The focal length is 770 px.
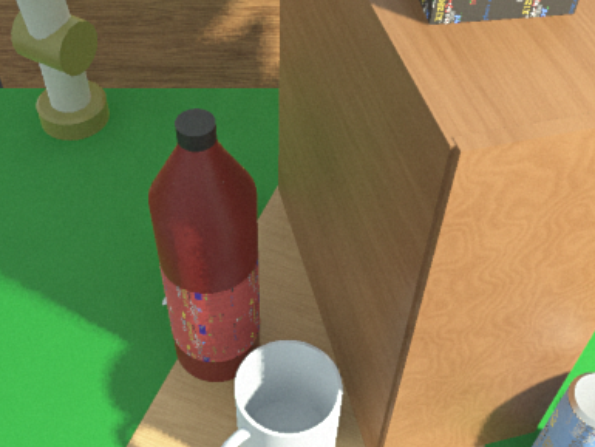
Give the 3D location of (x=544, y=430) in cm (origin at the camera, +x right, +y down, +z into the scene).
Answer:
(21.9, 18.3, 68.7)

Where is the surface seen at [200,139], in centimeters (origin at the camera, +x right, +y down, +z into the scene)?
(-7.1, -6.0, 55.8)

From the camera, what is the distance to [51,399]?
0.76m

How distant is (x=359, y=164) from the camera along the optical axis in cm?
57.7

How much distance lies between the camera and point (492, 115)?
0.42 meters

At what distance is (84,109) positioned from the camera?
97.9cm

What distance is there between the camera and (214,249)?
0.61 m

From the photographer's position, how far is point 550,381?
0.66 meters

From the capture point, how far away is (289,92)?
77.2 cm

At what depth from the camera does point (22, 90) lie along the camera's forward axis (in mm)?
1052

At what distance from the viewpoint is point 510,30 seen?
0.47 metres

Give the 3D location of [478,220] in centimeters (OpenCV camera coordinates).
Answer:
(10.5, -0.2, 45.2)
